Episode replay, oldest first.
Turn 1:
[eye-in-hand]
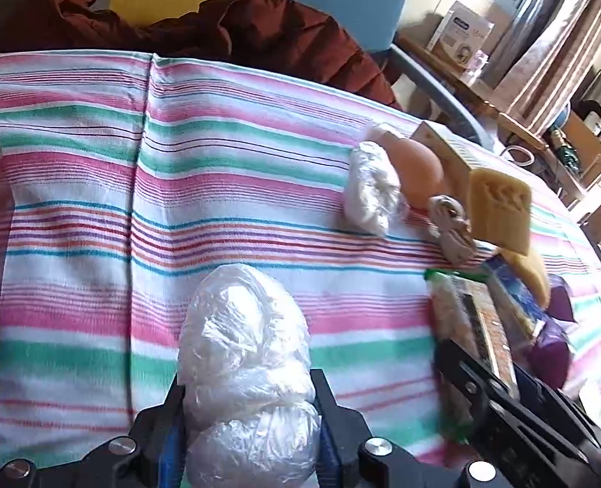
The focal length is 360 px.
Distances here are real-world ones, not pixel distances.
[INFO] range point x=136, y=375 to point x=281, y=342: 6.5 centimetres.
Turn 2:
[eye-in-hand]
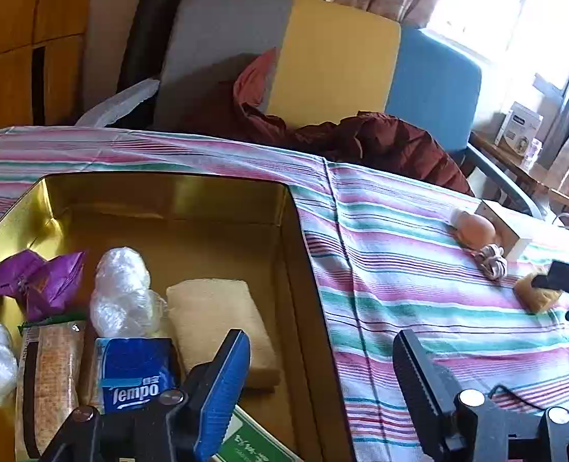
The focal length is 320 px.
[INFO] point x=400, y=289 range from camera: 29.1 centimetres.
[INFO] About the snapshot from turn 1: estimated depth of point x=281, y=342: 9.9 centimetres.
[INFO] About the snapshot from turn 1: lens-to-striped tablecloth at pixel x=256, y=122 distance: 27.7 centimetres.
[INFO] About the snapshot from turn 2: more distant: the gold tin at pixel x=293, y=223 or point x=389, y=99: Point x=389, y=99.
